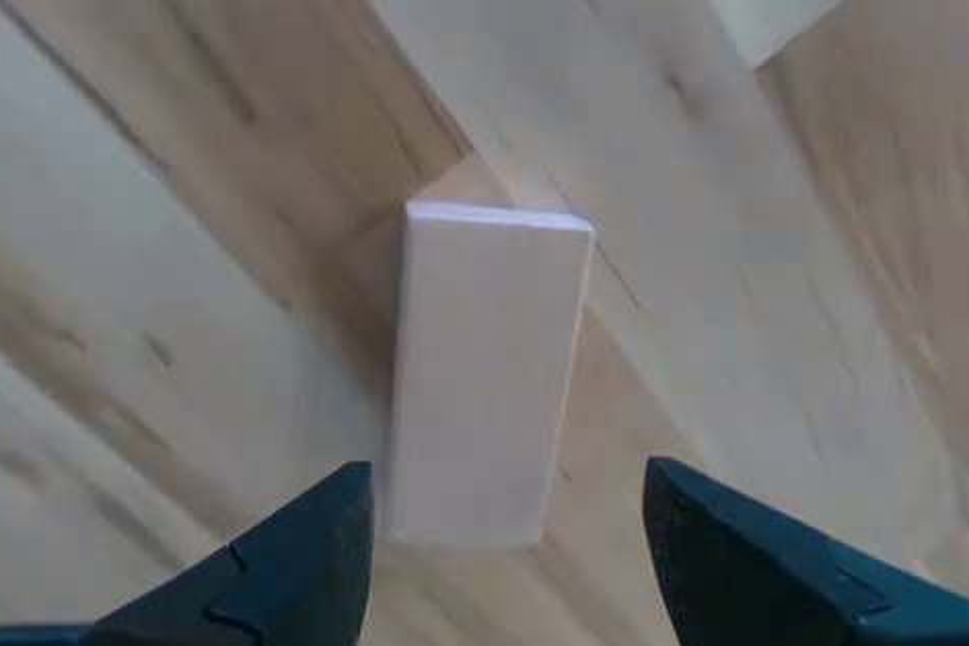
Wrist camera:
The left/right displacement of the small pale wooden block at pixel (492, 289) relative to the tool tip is 0.4cm left.
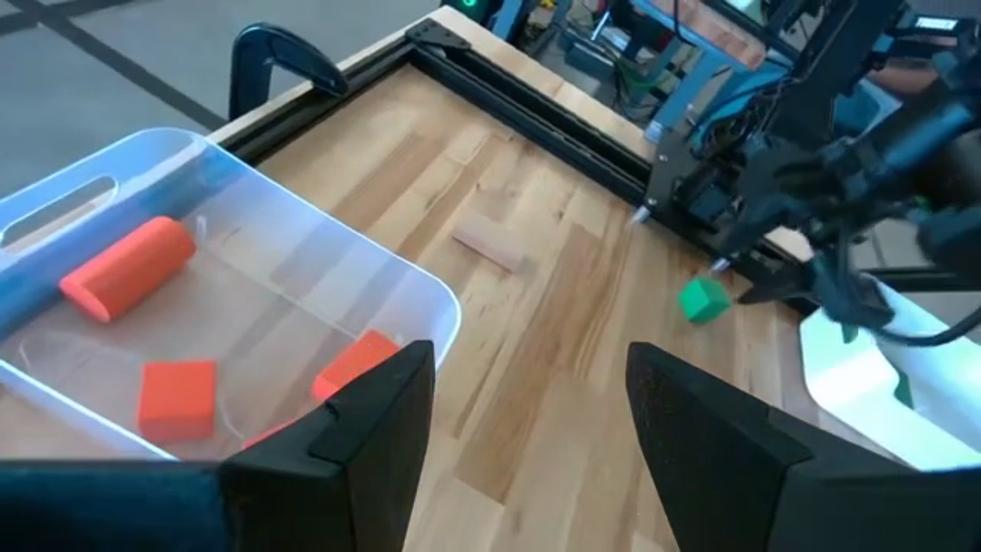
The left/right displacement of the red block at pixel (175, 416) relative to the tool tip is 16.0cm left.
